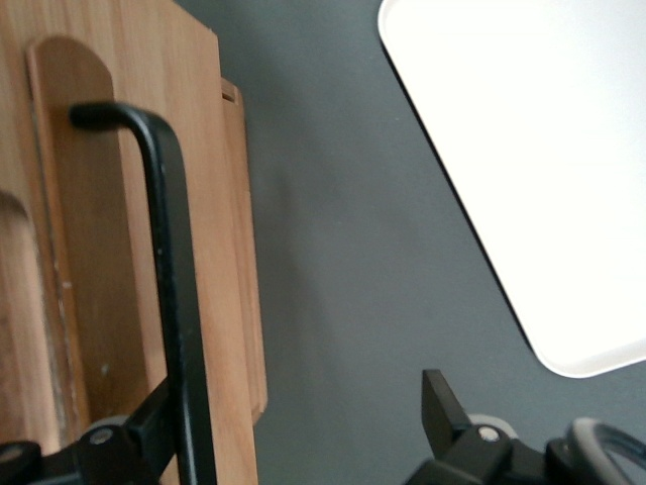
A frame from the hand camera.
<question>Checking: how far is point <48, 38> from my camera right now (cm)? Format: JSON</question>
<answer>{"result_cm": 12.9}</answer>
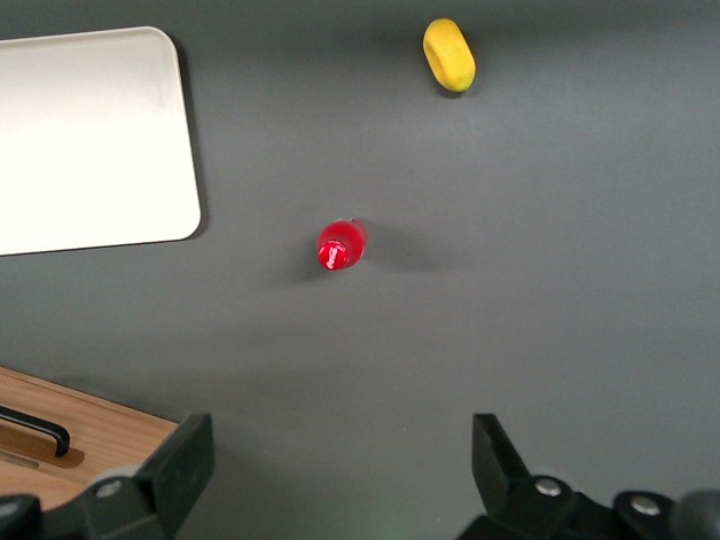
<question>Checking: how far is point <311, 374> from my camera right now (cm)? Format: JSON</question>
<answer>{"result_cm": 63.7}</answer>
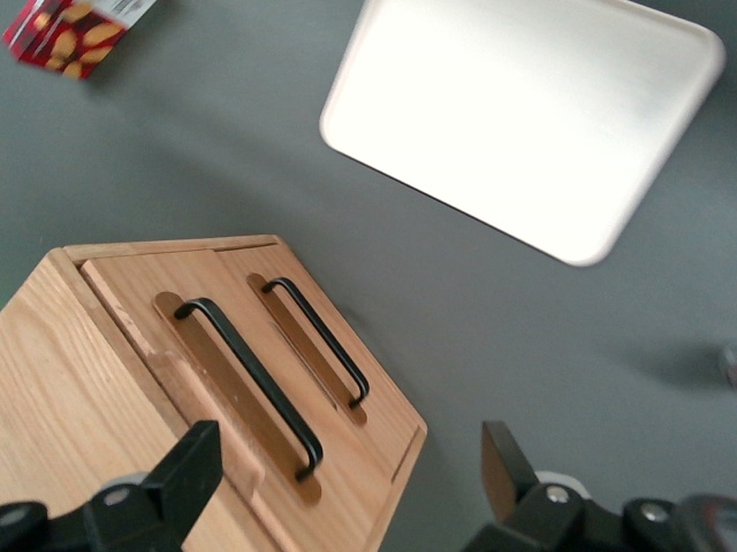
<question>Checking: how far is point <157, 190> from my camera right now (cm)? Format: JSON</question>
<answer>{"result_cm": 67.8}</answer>
